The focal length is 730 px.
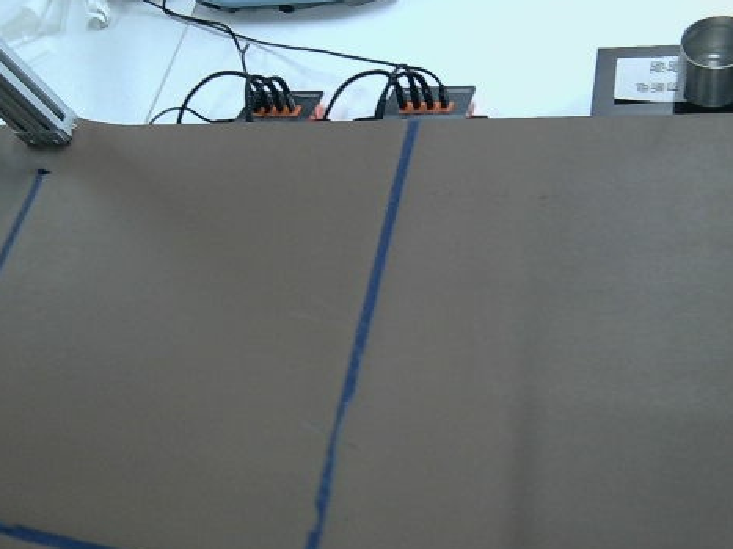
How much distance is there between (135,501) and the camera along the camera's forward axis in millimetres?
559

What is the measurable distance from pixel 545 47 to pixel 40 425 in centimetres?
61.1

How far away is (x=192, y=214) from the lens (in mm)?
676

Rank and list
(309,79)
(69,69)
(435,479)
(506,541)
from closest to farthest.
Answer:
(506,541) → (435,479) → (309,79) → (69,69)

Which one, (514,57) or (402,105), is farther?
(514,57)

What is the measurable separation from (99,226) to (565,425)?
473 mm

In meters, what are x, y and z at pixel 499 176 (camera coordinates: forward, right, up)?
(0.588, 0.109, 0.080)

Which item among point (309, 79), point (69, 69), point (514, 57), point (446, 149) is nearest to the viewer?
point (446, 149)

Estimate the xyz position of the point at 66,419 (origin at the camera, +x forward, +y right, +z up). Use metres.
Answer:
(0.614, -0.252, -0.122)

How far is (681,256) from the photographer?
51.2 centimetres

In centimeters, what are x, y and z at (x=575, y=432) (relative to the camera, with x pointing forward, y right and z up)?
(48.0, 13.8, -10.4)

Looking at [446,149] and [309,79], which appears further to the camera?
[309,79]

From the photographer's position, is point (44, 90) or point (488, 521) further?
point (44, 90)

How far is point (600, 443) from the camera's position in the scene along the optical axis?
47.2cm

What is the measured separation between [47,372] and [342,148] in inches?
12.92

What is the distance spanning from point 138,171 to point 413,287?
1.071ft

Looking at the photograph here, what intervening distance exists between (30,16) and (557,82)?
0.797 m

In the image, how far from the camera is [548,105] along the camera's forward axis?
729 millimetres

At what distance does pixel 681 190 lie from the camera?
1.751 feet

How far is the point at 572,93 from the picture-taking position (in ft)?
2.384

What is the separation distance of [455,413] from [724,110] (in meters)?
0.329

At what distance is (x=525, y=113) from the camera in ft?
2.407

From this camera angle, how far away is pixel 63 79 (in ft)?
3.290
